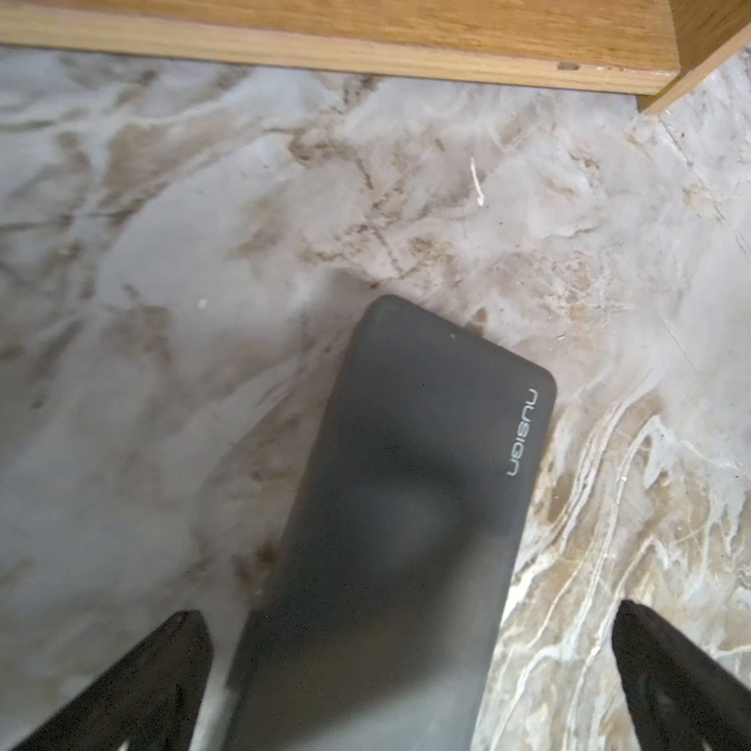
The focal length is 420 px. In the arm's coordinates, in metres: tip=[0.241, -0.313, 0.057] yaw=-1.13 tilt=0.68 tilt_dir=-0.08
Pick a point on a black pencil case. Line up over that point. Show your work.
Black pencil case: at (403, 495)
Going straight down, the gripper lands at: (382, 597)
Error right in the picture ≈ 0.006 m
Error up in the picture ≈ 0.025 m
Picture right, in the arm's axes = (cos(yaw), sin(yaw)) = (cos(-1.13), sin(-1.13)) = (0.427, -0.904)
Picture up, in the arm's axes = (-sin(yaw), cos(yaw)) = (0.904, 0.427)
Move = error right · picture right + error up · picture up = 0.006 · (0.427, -0.904) + 0.025 · (0.904, 0.427) = (0.025, 0.005) m
Target = tip + move = (0.241, -0.313) + (0.025, 0.005) = (0.266, -0.308) m
Length of the move = √(0.025² + 0.005²) = 0.025 m
Already lined up (within 0.02 m)? 0.025 ≥ 0.02, so no
